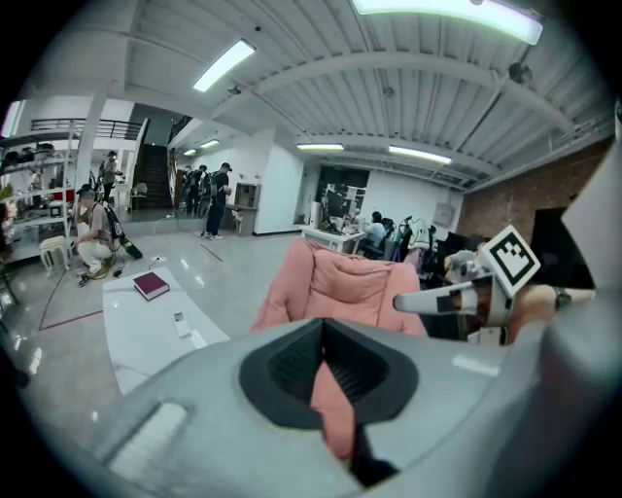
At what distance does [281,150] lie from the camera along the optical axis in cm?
328.9

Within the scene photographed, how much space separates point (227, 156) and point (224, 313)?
452.2cm

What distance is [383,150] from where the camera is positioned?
123.89 inches

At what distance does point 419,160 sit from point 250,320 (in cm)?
452.7

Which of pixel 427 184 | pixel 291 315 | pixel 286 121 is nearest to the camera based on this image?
pixel 291 315

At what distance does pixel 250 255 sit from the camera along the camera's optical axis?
2478mm

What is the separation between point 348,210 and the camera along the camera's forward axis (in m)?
3.050

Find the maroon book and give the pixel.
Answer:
[152,286]

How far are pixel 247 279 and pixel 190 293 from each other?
0.699 m

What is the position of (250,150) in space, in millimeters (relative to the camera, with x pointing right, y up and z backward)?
(-1780, 2540, -3255)

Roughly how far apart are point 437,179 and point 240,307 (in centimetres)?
508.9

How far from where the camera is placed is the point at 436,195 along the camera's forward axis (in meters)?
3.412

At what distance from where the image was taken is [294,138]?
3470mm

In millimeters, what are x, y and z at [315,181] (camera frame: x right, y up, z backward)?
(-76, 2121, -4532)

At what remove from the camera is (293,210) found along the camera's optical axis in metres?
4.502

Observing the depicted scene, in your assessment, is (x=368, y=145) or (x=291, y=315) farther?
(x=368, y=145)

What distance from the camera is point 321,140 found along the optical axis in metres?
3.187

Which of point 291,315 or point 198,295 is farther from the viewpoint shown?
point 198,295
